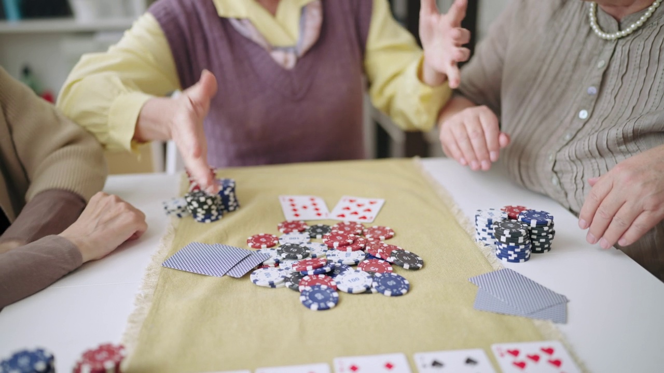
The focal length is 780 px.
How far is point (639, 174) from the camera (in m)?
0.76
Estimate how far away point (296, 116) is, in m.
1.17
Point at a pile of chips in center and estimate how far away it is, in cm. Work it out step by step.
Position in the image: (332, 262)
Endpoints: (247, 243), (424, 264)
Apparent size = sqrt((424 - 247)^2 + (264 - 243)^2) = 178 px
Physical size: about 17.9 cm
Distance = focal length * physical size / apparent size = 780 * 17.9 / 178 = 78.4 cm
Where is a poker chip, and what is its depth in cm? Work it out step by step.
Position in the image: (346, 257)
Endpoints: (327, 256), (364, 257)
Apparent size = sqrt((364 - 327)^2 + (257 - 256)^2) = 37 px
Physical size: about 3.7 cm
Distance = focal length * physical size / apparent size = 780 * 3.7 / 37 = 78.0 cm
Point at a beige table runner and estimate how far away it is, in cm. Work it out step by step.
Position in the image: (293, 328)
Endpoints: (137, 305), (486, 262)
Apparent size = sqrt((486 - 137)^2 + (305 - 262)^2) = 352 px
Physical size: about 32.1 cm
Distance = focal length * physical size / apparent size = 780 * 32.1 / 352 = 71.1 cm
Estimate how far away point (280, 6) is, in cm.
112.8
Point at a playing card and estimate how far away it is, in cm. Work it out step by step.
Position in the image: (518, 290)
Endpoints: (471, 277), (566, 302)
Apparent size = sqrt((566 - 471)^2 + (302 - 277)^2) = 98 px
Physical size: about 9.2 cm
Distance = focal length * physical size / apparent size = 780 * 9.2 / 98 = 73.2 cm
